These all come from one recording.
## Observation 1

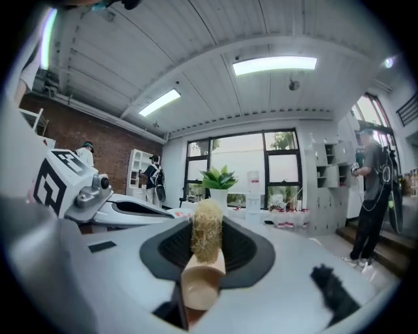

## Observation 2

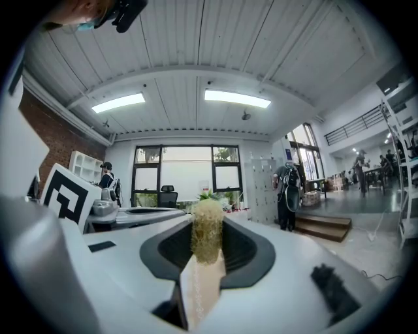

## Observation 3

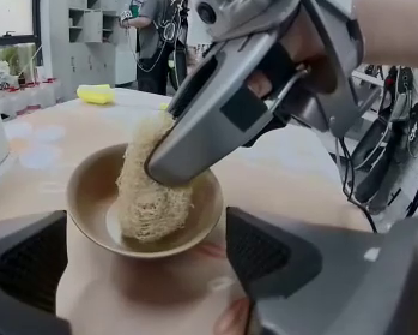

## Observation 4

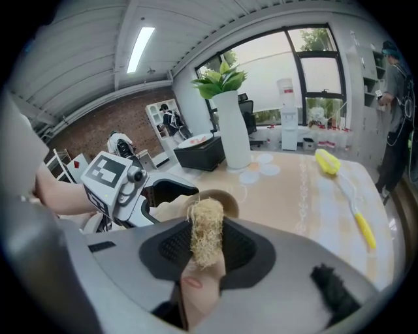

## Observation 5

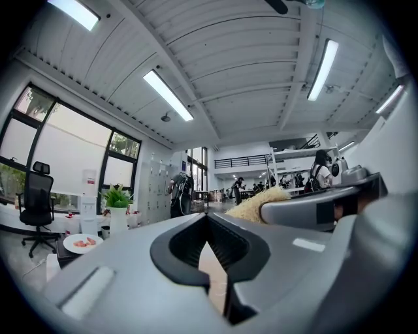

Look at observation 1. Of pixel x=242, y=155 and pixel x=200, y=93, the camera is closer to pixel x=200, y=93.
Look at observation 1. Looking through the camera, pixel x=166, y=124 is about 3.06 m away.
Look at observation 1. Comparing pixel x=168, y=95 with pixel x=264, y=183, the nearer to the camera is pixel x=168, y=95.
